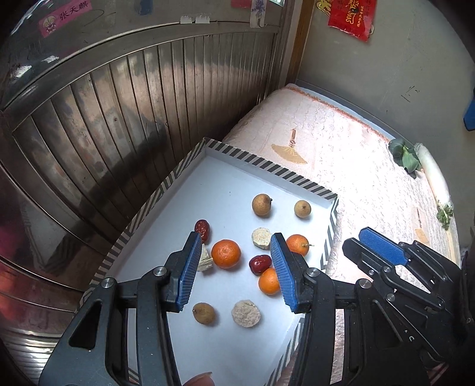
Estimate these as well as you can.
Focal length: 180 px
Is the width of the orange at (225, 252) greater than 2.1 cm? Write 1 for yes and 0 for no.
Answer:
1
Image-space vertical direction needed to move the orange at (225, 252) onto the white tray at (215, 184): up or down?
Answer:
up
